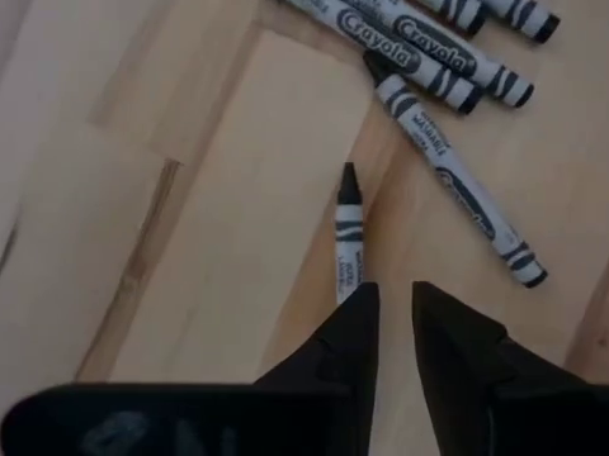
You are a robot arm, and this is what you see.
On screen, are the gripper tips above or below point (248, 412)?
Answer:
above
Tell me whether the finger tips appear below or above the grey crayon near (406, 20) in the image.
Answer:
below
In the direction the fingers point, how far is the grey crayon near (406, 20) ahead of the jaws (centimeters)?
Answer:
4.7 centimeters
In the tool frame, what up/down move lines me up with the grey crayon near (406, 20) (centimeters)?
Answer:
up: 7.4 centimeters
